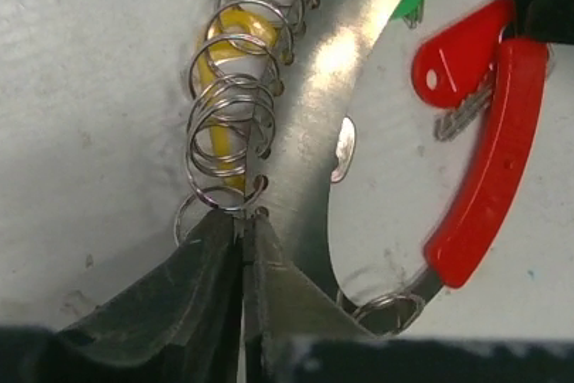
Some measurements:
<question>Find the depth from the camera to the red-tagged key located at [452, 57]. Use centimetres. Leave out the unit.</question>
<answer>18.5</answer>
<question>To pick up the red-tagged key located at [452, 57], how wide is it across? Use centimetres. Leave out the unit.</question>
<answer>2.0</answer>
